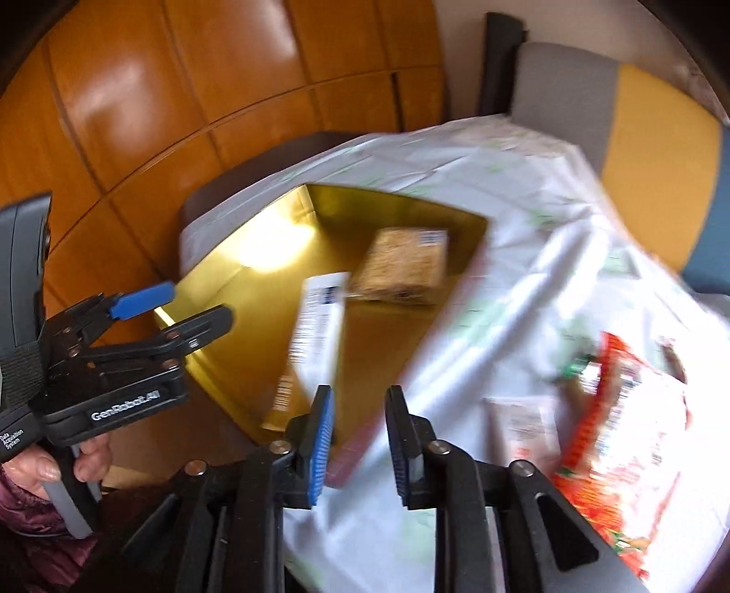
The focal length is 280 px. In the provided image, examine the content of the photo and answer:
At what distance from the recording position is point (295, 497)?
6.4 centimetres

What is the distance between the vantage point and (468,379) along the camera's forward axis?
0.205 meters

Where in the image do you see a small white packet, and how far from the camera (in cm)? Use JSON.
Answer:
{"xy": [525, 424], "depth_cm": 15.7}

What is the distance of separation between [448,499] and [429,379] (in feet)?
0.530

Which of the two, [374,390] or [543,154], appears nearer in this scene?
[374,390]

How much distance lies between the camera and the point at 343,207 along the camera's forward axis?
0.359 m

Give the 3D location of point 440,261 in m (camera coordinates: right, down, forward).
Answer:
(0.075, -0.053, 0.248)

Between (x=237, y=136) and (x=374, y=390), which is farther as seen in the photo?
(x=237, y=136)

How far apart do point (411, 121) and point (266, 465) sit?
1395 mm

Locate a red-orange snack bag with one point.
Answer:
(625, 434)

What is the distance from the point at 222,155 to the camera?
72.4 cm

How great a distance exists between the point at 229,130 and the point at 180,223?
364 mm

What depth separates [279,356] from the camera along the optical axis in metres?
0.253

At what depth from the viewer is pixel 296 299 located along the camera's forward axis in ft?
0.967

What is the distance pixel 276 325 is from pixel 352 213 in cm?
18.4

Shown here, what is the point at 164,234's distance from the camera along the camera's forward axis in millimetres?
746

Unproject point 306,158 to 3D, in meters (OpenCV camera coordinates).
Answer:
(-0.129, -0.398, 0.610)

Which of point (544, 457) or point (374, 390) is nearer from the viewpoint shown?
point (544, 457)

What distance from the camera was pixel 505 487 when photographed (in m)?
0.060
